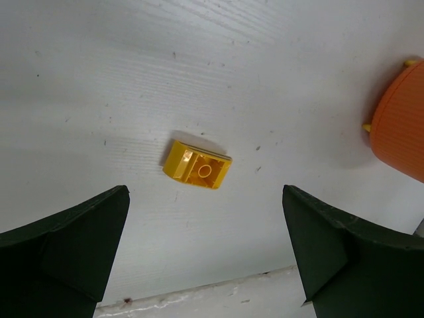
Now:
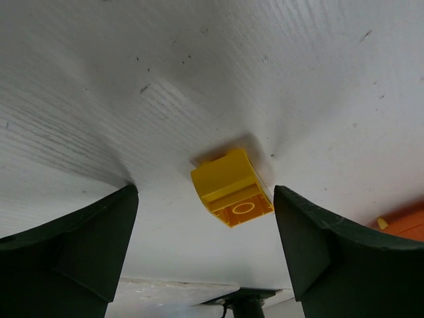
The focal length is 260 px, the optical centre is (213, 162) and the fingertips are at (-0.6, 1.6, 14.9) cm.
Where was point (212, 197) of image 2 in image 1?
[179, 174]
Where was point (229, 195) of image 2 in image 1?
[187, 167]
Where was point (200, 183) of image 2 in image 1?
[168, 171]
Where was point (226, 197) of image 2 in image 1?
[187, 169]
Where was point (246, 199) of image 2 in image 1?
[200, 164]
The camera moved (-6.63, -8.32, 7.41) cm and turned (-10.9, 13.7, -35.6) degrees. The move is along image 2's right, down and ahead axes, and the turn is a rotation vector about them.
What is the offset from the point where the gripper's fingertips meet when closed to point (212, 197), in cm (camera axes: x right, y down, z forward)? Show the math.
Match in image 1: (179, 174)
Lens distortion: small
Corrected for the turn = (179, 174) rotated by (10.9, -13.7, 35.6) degrees = (130, 83)
Parallax in y = 83 - 197 = -114 px
Pixels from centre = 83 - 162 = -79 px
Depth = (focal length * move down - pixels from centre * move ahead) / parallax = (260 * (-8.32) - (-79) * 7.41) / (-114) = (-2163.2 - (-585.39)) / (-114) = -1577.81 / (-114) = 13.8 cm
Right of the camera = (x - centre x) * depth / focal length = (212 - 213) * 13.8 / 260 = -0.1 cm
Down from the camera = (y - centre y) * depth / focal length = (197 - 162) * 13.8 / 260 = 1.9 cm
Offset = (right, down, depth) - fingertips = (-0.1, 1.9, 13.8) - (-0.6, 1.6, 14.9) = (0.5, 0.3, -1.1) cm
Is that point where the fingertips would close? yes
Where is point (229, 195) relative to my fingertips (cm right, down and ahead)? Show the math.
Match in image 1: (187, 167)
Lens distortion: small
Corrected for the turn = (187, 167) rotated by (10.9, -13.7, 35.6) degrees = (142, 82)
Parallax in y = 82 - 195 = -113 px
Pixels from centre = 82 - 162 = -80 px
Depth = (focal length * move down - pixels from centre * move ahead) / parallax = (260 * (-8.32) - (-80) * 7.41) / (-113) = (-2163.2 - (-592.8)) / (-113) = -1570.4 / (-113) = 13.9 cm
Right of the camera = (x - centre x) * depth / focal length = (229 - 213) * 13.9 / 260 = 0.9 cm
Down from the camera = (y - centre y) * depth / focal length = (195 - 162) * 13.9 / 260 = 1.8 cm
Offset = (right, down, depth) - fingertips = (0.9, 1.8, 13.9) - (-0.6, 1.6, 14.9) = (1.5, 0.2, -1.0) cm
Is that point where the fingertips would close? yes
